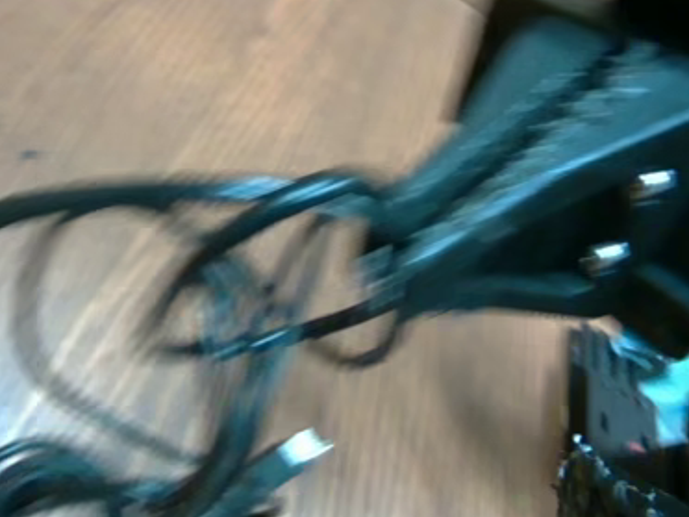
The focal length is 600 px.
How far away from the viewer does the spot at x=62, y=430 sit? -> approx. 31.8 centimetres
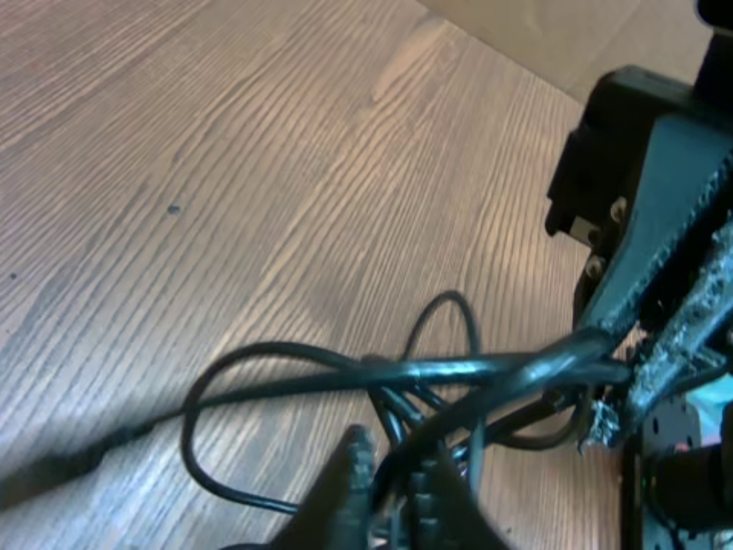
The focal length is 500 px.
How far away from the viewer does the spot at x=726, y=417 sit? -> approx. 34.5 centimetres
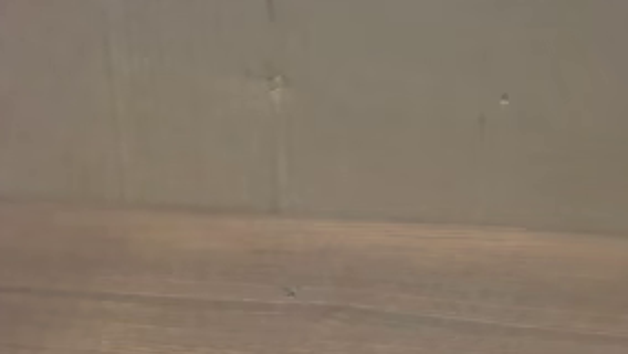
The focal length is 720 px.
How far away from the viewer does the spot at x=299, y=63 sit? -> approx. 61.6 centimetres
